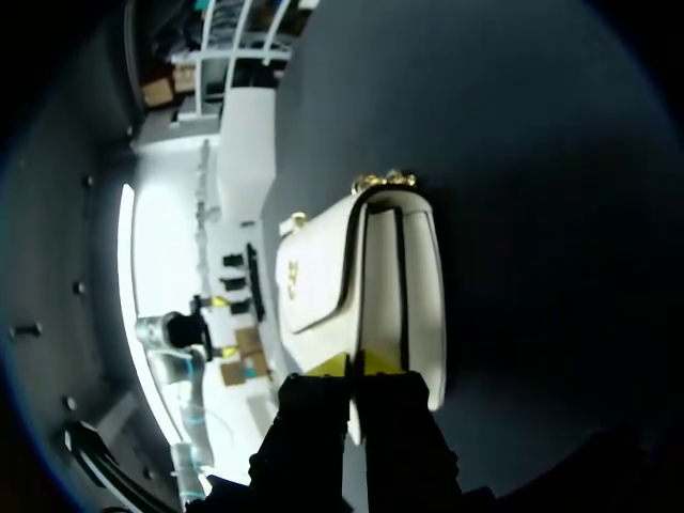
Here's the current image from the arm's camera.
How far away from the viewer does the surface at [166, 215] sit (cm)? Number only.
215.5

Checking: how far is the surface at [202, 182] from my camera right now (cm)? Number only.
176.8

depth from camera for the surface at [410, 243]
Measure in cm. Number only.
12.6

The surface at [410, 243] from the surface at [345, 214], distance (cm)? Number only.
4.1

